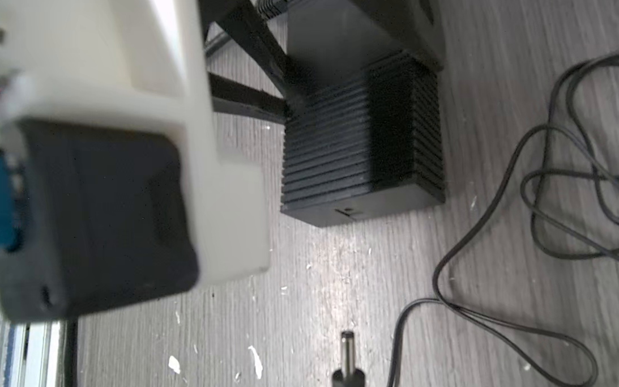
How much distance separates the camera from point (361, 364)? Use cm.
15.8 centimeters or so.
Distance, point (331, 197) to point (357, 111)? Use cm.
About 3.4 centimeters.
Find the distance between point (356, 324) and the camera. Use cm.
16.4 centimeters.
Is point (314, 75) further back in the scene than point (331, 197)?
yes
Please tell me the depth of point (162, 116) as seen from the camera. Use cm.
7.8 centimeters from the camera.
